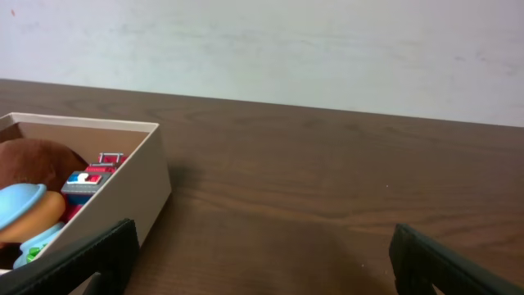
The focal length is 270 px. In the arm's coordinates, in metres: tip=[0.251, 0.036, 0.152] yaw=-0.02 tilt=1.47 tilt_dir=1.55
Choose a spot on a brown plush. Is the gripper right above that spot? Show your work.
Brown plush: pixel (38, 161)
Where the gripper would land: below the image
Offset right in the image ≈ -0.224 m
Offset up in the image ≈ 0.156 m
Image right, in the arm's axes = (cos(yaw), sin(yaw)) = (cos(-0.02), sin(-0.02)) = (1.000, -0.020)
Image up, in the arm's axes = (-sin(yaw), cos(yaw)) = (0.020, 1.000)
Move = offset right × image right + offset up × image up = -0.224 × (1.000, -0.020) + 0.156 × (0.020, 1.000) = (-0.221, 0.160) m
New position = tip + move = (0.251, 0.036) + (-0.221, 0.160) = (0.030, 0.196) m
Distance to move = √((-0.221)² + 0.160²) = 0.273 m
Lined up (within 0.02 m)? 0.273 ≥ 0.02, so no
